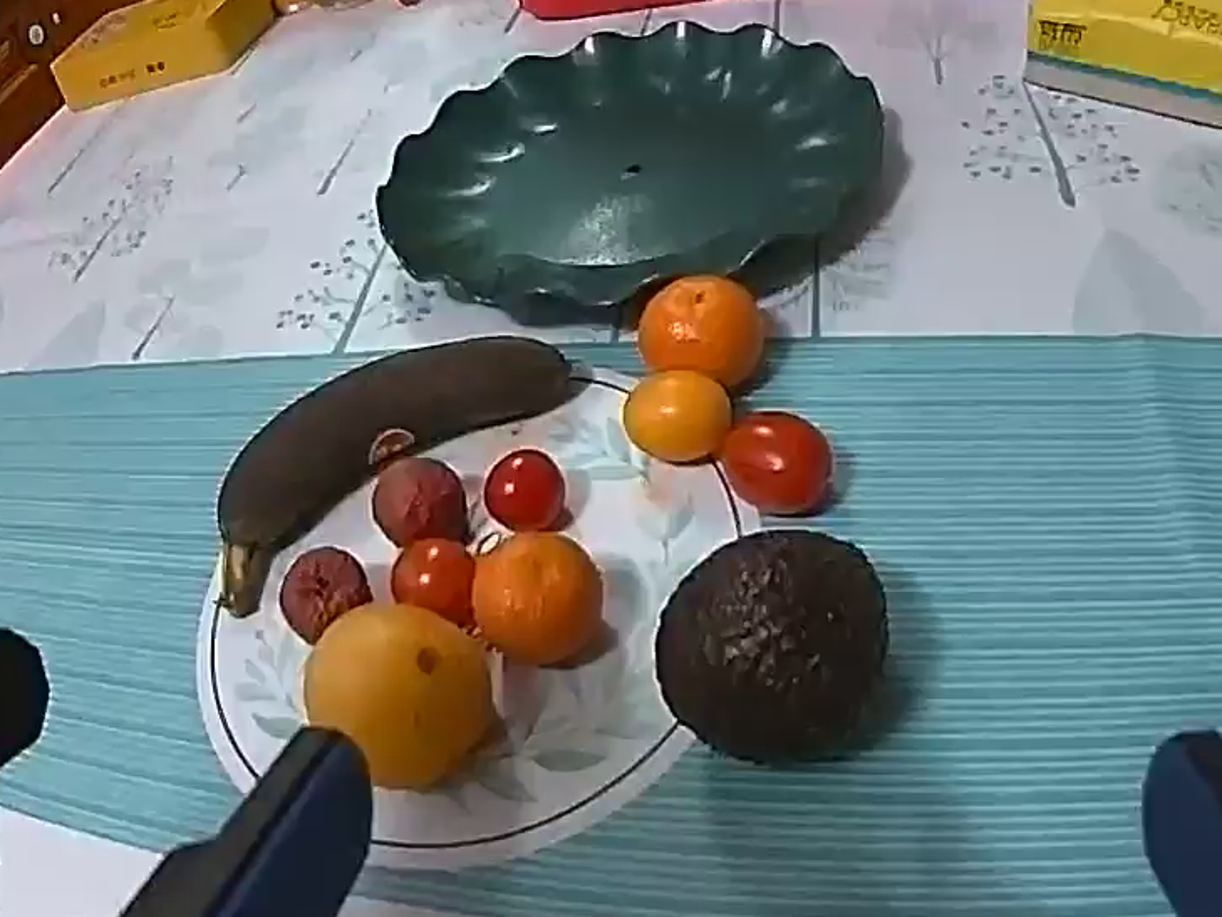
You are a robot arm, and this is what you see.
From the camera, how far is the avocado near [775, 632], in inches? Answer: Roughly 9.8 inches.
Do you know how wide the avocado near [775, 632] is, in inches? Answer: Roughly 2.3 inches.
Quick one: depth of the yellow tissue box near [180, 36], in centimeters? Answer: Roughly 65.3 centimeters.
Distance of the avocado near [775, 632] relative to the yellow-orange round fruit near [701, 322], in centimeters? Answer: Roughly 14.4 centimeters.
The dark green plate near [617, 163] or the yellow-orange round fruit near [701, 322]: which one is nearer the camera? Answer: The yellow-orange round fruit.
